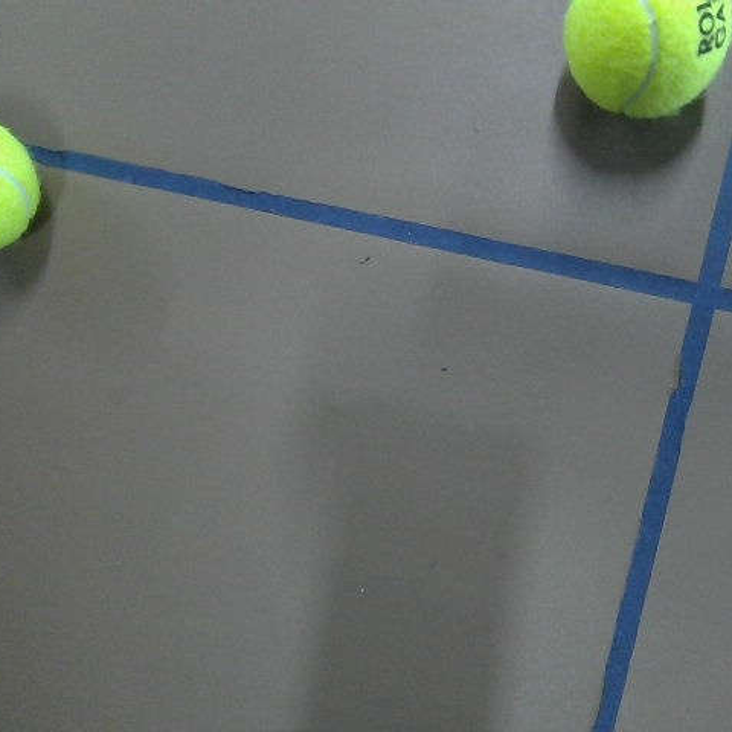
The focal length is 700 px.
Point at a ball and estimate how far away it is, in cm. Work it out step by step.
Location: (642, 57)
Edge pixels: (568, 59), (723, 59)
Size in the image = 723 - 568 = 155 px
True size: about 6.2 cm
Distance from the camera = focal length * true size / size in the image = 700 * 6.2 / 155 = 28.0 cm
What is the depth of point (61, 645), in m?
0.356
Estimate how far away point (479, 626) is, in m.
0.330
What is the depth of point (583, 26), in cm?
28.2
